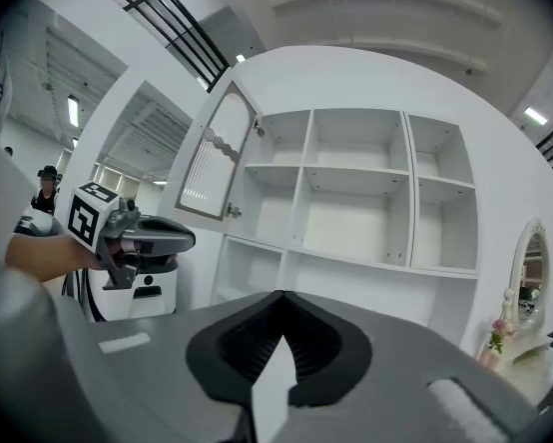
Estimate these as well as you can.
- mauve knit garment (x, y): no mauve knit garment in view
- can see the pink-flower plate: NO
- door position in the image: (x=210, y=168)
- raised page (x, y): raised page not visible
